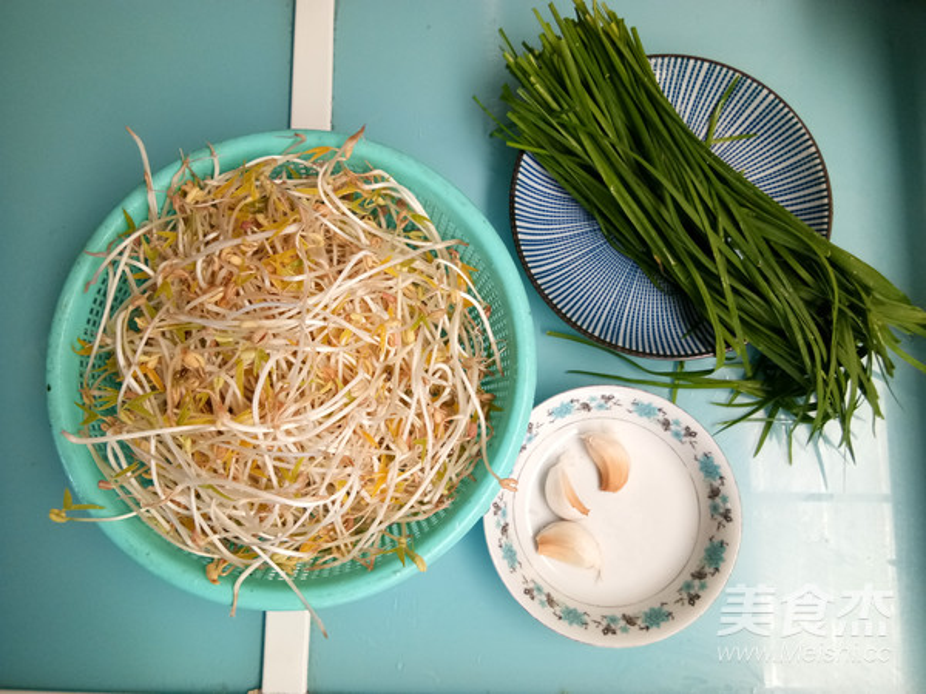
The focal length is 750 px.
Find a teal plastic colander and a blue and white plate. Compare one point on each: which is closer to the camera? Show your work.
Teal plastic colander: at (423, 534), depth ~ 35.3 cm
Blue and white plate: at (613, 275), depth ~ 42.4 cm
Compare the depths: 35.3 < 42.4
Closer: teal plastic colander
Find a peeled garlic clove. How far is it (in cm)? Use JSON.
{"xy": [570, 545], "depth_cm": 40.0}
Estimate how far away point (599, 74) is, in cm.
39.1
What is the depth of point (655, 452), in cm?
42.0
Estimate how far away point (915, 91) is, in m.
0.466
